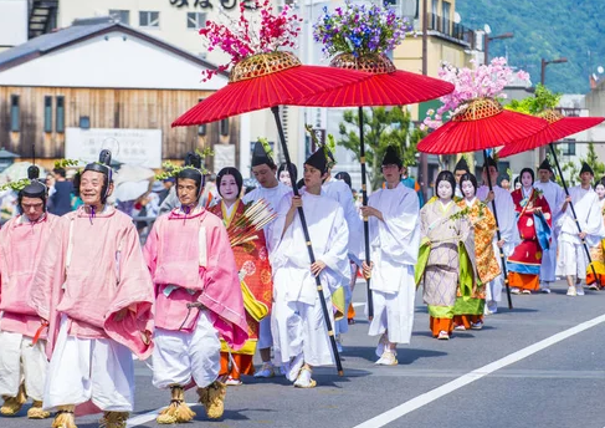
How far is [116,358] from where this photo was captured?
9319mm

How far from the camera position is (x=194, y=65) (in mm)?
54721

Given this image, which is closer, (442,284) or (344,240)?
(344,240)

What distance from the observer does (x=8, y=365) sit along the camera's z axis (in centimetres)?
1048

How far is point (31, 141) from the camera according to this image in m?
53.6

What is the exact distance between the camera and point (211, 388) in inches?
405

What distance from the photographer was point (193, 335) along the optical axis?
10102mm

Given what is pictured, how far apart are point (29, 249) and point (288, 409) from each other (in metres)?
2.20

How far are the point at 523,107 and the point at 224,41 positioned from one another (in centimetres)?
4102

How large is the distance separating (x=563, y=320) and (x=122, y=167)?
1997cm

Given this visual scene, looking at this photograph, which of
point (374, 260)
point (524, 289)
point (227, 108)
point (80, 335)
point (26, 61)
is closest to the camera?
point (80, 335)

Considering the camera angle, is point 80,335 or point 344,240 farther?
point 344,240

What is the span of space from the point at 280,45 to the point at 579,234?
11652 millimetres

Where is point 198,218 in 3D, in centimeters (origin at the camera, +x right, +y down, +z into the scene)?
(-71, 3, 1014)

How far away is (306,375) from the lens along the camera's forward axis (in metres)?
12.0

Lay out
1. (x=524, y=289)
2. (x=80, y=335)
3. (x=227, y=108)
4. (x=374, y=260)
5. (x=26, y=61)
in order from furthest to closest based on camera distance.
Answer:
(x=26, y=61)
(x=524, y=289)
(x=374, y=260)
(x=227, y=108)
(x=80, y=335)

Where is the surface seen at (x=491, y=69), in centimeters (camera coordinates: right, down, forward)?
(229, -175, 1788)

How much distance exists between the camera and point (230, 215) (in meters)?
12.3

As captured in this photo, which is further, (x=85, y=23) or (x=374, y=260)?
(x=85, y=23)

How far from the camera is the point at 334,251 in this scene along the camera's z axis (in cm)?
1221

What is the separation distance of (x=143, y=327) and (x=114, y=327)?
0.77 ft

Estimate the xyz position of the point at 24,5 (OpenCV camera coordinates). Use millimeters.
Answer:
(-11525, -8619, 61373)

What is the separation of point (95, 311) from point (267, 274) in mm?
3401
